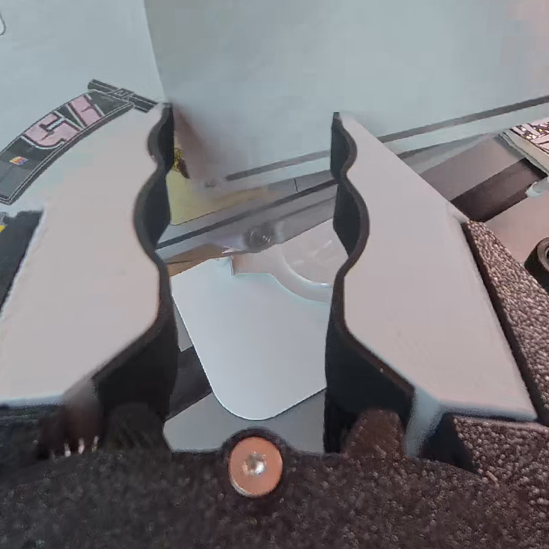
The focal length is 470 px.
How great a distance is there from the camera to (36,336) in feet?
0.238

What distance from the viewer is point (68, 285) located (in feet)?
0.260

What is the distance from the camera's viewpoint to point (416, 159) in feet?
0.645

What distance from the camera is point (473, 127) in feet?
0.661

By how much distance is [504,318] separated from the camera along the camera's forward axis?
7.8 centimetres

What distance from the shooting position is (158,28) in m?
0.133

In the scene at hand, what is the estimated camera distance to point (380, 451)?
0.063m

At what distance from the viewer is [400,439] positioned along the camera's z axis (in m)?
0.065

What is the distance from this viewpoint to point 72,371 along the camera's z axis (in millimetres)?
69
